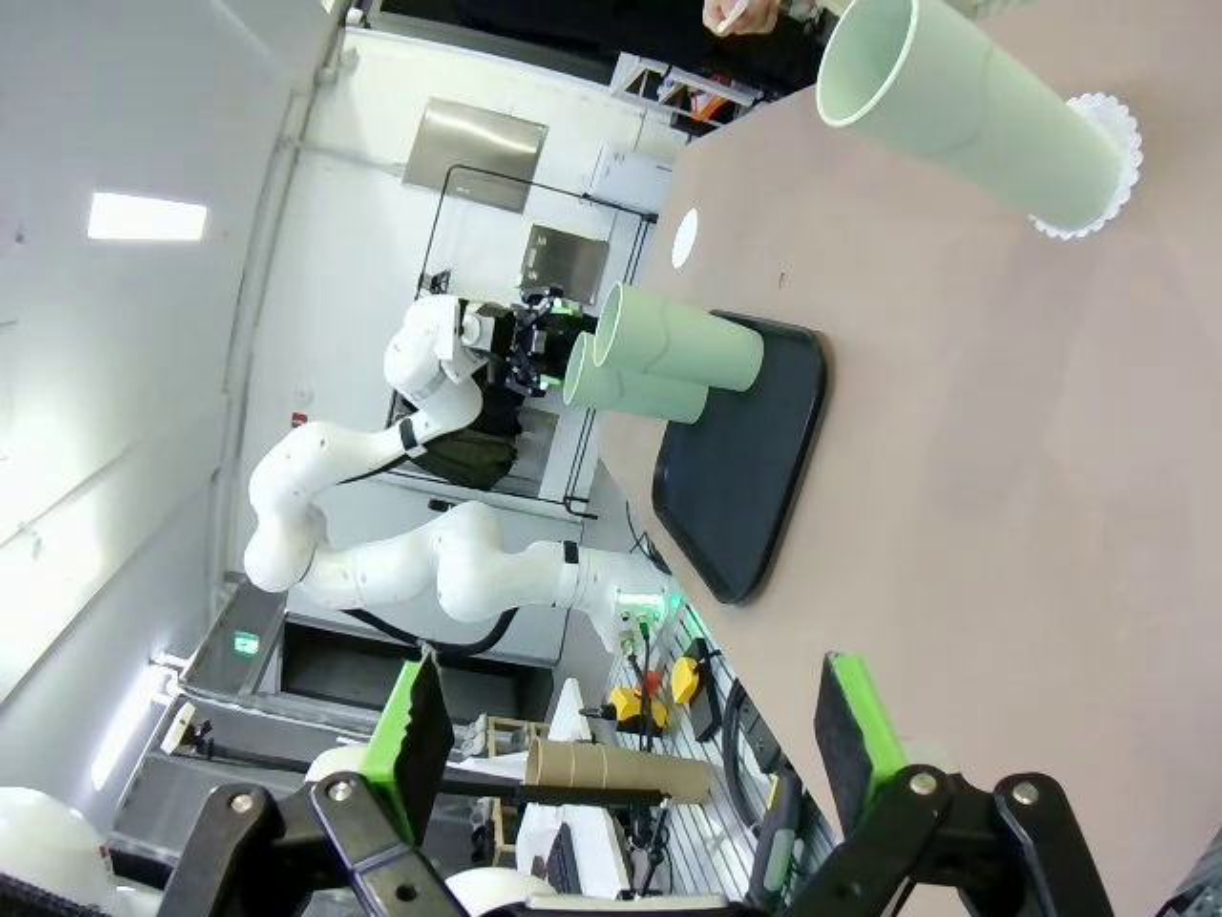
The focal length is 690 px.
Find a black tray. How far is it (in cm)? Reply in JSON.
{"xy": [728, 472], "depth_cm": 71.0}
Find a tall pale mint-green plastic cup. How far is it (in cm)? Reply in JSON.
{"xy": [913, 77], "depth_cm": 24.2}
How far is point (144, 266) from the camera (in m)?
2.53
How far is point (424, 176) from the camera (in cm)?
400.3
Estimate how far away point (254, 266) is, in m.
3.76
